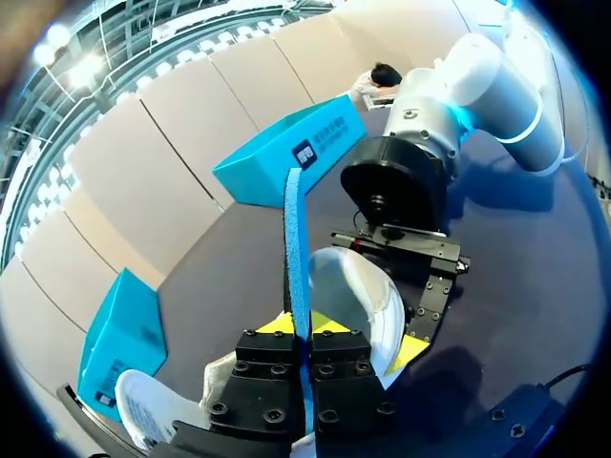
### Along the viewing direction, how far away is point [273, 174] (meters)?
0.376 m.

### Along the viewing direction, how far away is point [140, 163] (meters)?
1.139 m.

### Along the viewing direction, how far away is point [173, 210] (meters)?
1.422 m.

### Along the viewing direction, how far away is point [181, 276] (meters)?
0.477 m.

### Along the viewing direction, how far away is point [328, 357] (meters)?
0.075 m.

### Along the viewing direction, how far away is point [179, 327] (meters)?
0.325 m.

